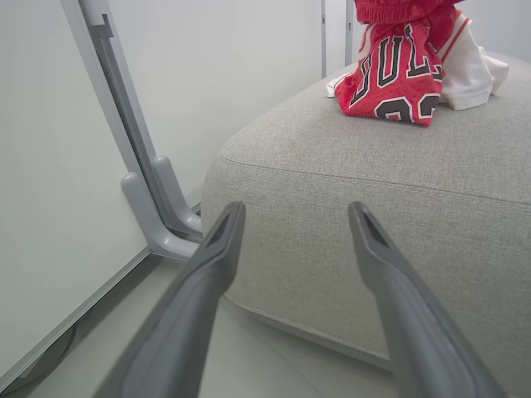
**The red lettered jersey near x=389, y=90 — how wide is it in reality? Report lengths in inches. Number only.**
3.8

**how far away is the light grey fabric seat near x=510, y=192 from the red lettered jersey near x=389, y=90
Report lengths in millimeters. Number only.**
153

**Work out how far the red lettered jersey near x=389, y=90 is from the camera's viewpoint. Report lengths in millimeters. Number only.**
290

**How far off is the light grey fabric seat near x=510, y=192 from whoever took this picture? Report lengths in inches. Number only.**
8.3

